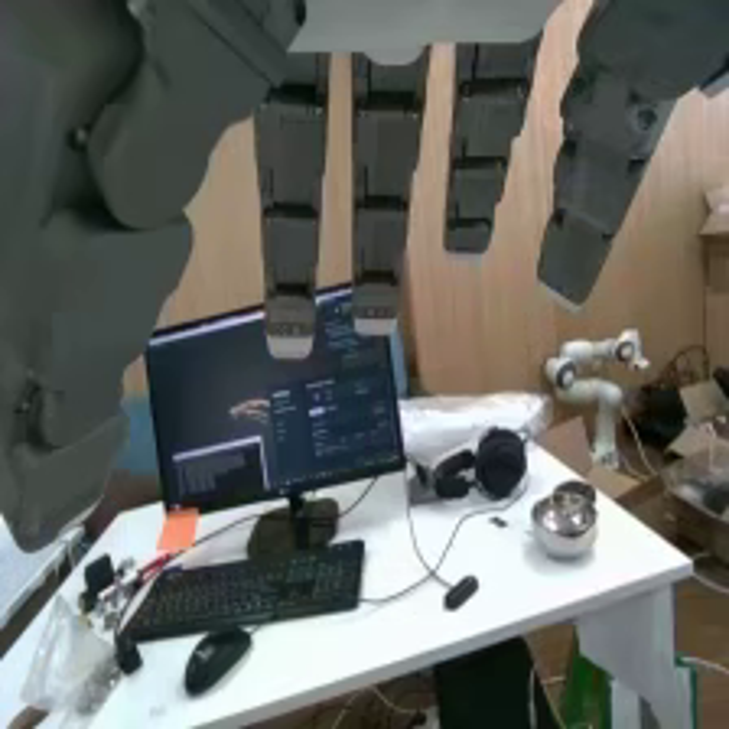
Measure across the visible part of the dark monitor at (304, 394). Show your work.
Actual span ≈ 53.0 cm
Opposite edges: (154, 421), (391, 380)
Span in pixels = √((391 − 154)² + (421 − 380)²) = 241 px
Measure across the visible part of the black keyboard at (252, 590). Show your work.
Actual span ≈ 42.9 cm
Opposite edges: (138, 609), (359, 574)
Span in pixels = √((359 − 138)² + (609 − 574)²) = 224 px
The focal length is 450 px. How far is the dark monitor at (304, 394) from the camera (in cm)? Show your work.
Distance from the camera = focal length × actual span ÷ span in pixels = 450 × 53.0 ÷ 241 = 99.0 cm
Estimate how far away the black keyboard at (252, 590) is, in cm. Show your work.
Distance from the camera = focal length × actual span ÷ span in pixels = 450 × 42.9 ÷ 224 = 86.2 cm
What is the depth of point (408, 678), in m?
1.588
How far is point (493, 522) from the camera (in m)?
0.896
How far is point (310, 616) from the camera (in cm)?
76.0
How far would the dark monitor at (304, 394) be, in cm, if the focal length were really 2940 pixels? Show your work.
Distance from the camera = focal length × actual span ÷ span in pixels = 2940 × 53.0 ÷ 241 = 646.6 cm
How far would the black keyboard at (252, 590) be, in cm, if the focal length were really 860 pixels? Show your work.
Distance from the camera = focal length × actual span ÷ span in pixels = 860 × 42.9 ÷ 224 = 164.7 cm
